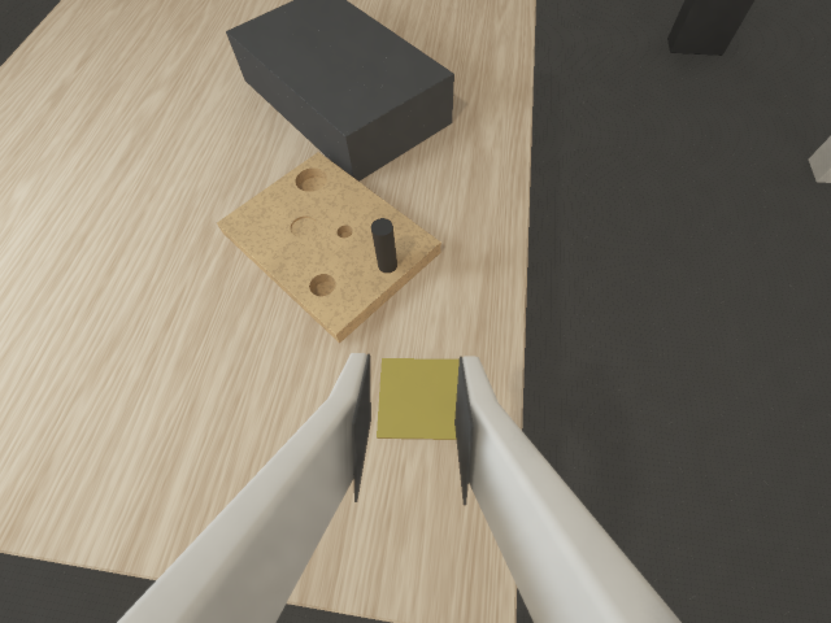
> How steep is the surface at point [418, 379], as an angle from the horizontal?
0 deg.
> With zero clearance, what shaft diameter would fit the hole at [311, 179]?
35mm.
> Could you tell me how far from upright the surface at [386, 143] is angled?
0 deg.
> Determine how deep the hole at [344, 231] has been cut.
11mm.
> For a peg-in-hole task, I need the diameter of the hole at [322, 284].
25mm.
